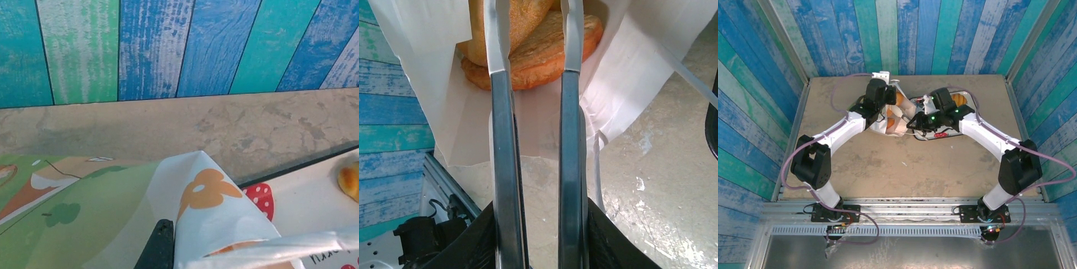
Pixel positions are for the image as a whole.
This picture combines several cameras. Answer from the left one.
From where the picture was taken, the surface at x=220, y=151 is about 419 mm away.
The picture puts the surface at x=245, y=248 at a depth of 71 mm.
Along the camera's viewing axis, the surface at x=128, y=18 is 376 mm out.
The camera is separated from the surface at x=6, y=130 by 379 mm.
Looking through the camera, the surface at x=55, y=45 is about 377 mm away.
